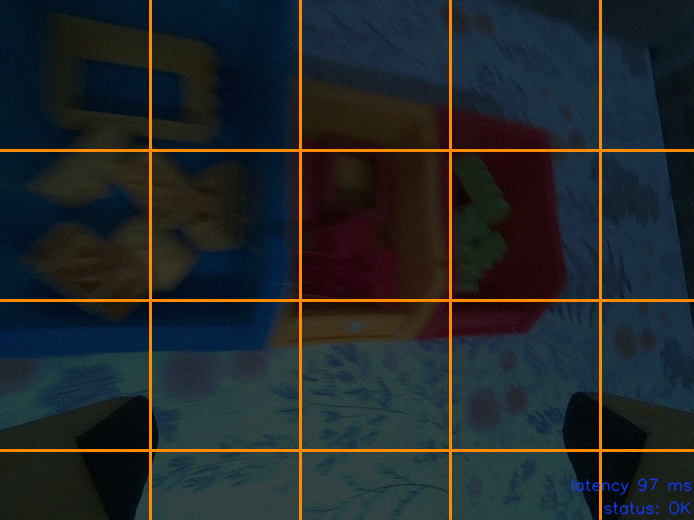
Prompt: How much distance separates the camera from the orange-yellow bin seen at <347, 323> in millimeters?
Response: 306

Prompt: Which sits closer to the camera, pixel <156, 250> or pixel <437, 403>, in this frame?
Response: pixel <156, 250>

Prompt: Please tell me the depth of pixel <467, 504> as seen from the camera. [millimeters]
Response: 370

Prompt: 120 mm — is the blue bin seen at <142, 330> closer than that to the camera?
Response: nope

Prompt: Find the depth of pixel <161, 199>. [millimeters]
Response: 283

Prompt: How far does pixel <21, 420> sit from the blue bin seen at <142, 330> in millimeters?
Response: 103

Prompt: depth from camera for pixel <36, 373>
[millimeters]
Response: 264

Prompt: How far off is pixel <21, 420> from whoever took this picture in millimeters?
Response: 258

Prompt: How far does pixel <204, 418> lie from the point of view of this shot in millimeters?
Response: 298

